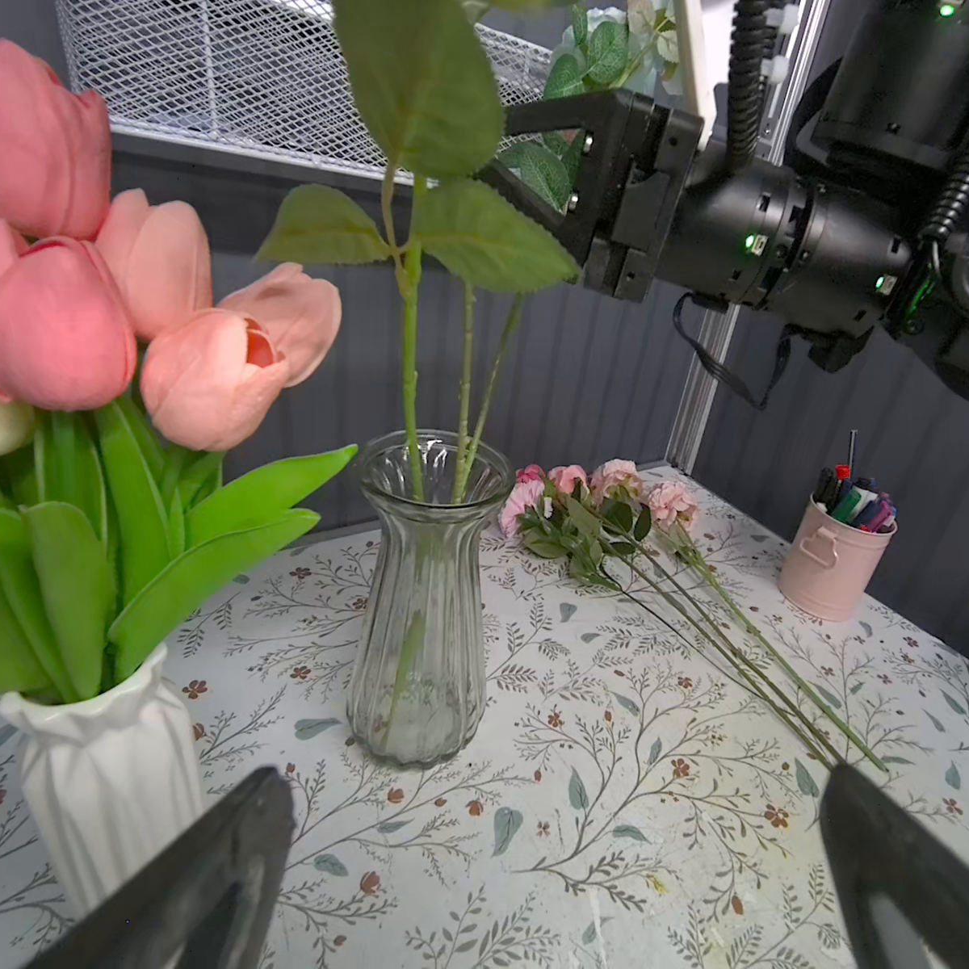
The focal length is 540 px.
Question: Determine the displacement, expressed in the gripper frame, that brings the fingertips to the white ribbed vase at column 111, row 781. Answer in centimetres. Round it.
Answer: Left: 17 centimetres, then down: 11 centimetres, then forward: 8 centimetres

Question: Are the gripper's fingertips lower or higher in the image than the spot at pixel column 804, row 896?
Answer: Higher

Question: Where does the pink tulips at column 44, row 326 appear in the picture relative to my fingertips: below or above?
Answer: Above

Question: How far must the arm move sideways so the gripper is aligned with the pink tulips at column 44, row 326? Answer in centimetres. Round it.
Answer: Left: 13 centimetres

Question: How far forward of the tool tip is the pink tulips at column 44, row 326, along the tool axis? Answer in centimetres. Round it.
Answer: 8 centimetres

